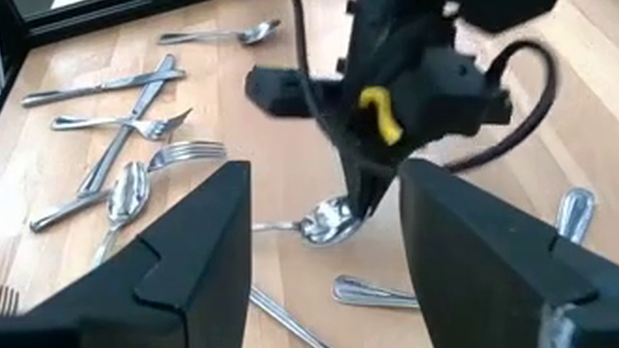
Measure how far the spoon at (326, 221) sits above or below the gripper's centerline in the wrist view. Reply in plain English. 20.2 cm down in the wrist view.
In gripper-forward terms, how far away is the spoon at (326, 221) from the tips? Reply in plain English. Roughly 30.4 cm.
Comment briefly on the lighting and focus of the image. Bright lighting, slightly soft focus
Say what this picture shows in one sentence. Black robotic grippers are positioned over a wooden surface scattered with metal cutlery.
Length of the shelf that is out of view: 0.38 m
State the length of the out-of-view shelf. The out-of-view shelf is 0.38 m long.
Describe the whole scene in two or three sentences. Shiny metal forks, spoons and other utensils lie scattered on a light wooden surface. Two dark gripper jaws frame the bottom of the view, and another black robotic device with a yellow mark and a dark cable reaches down to a spoon near the middle.
